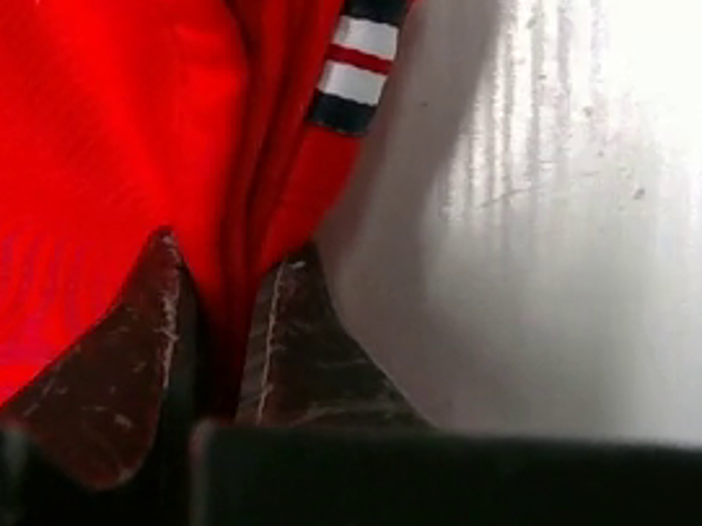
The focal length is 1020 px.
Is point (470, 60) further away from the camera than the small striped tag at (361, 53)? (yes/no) yes
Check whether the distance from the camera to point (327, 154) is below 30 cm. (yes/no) yes
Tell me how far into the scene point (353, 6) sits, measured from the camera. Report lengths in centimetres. Somewhere near 12.4 cm.
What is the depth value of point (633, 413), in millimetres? Its depth is about 152 mm.
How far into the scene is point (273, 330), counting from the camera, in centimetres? It's 10.5 cm away.
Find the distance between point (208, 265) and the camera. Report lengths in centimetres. That's 12.2 cm.
